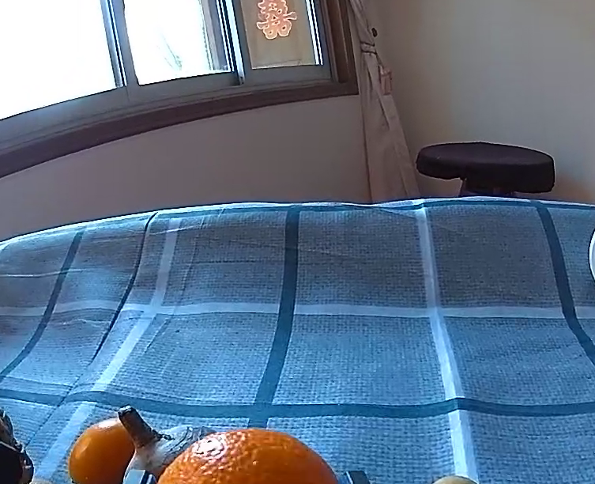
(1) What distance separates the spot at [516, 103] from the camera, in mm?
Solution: approximately 2128 mm
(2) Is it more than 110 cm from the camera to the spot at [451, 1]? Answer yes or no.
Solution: yes
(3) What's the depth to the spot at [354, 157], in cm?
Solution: approximately 235 cm
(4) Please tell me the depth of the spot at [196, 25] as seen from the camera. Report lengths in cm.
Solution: approximately 169 cm
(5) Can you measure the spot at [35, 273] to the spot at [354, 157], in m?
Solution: approximately 2.06 m
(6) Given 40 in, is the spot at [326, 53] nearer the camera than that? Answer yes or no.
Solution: no
